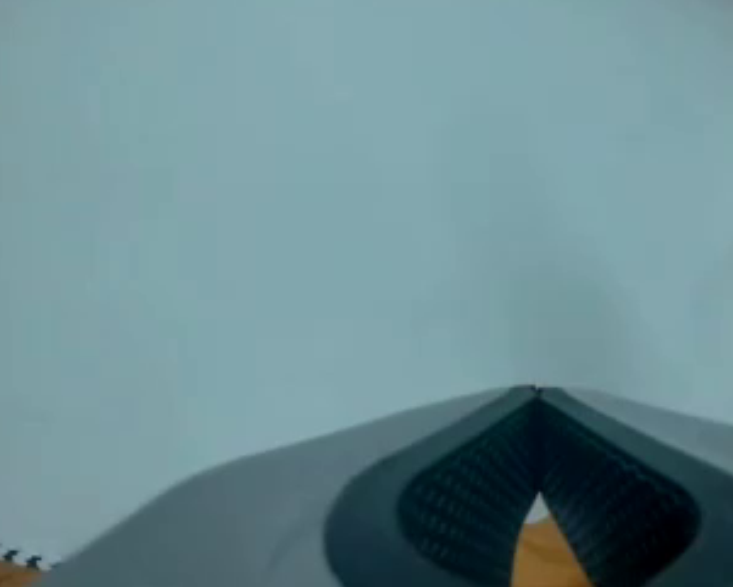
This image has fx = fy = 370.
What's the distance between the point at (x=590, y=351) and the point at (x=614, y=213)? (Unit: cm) 30.0 cm.
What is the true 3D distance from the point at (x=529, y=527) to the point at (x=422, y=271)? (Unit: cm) 45.5 cm.
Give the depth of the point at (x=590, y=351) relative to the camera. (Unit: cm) 63.6 cm.
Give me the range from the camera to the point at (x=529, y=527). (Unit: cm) 52.6 cm.
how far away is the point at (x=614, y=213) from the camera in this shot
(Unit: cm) 62.6 cm.
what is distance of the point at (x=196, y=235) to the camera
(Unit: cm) 62.6 cm.
